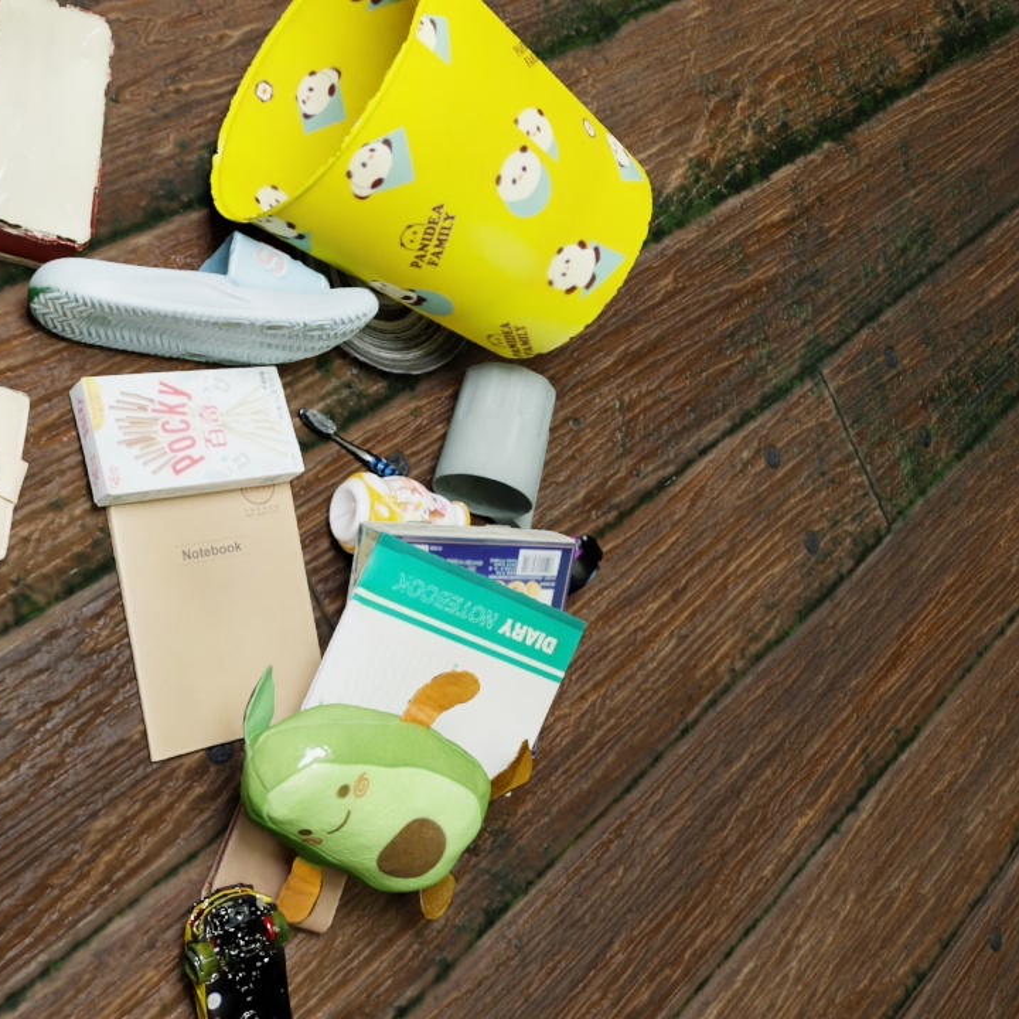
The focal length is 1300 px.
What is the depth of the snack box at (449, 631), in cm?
98.8
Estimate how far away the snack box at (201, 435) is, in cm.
92.1
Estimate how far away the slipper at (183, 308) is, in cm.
91.2
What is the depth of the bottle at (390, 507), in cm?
100.2
